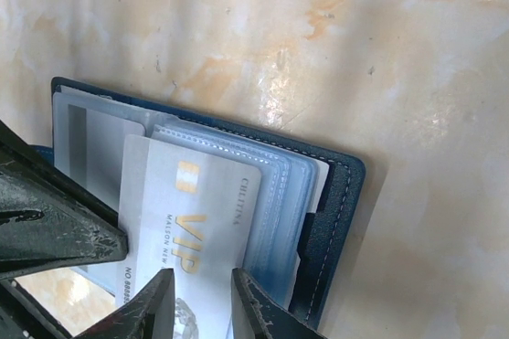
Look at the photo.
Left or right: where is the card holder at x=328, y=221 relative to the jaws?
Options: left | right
right
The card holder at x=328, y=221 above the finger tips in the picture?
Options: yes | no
yes
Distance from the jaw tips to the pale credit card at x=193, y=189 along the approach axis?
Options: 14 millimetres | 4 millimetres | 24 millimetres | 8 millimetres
24 millimetres
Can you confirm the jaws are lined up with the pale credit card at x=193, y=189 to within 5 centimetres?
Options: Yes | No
Yes
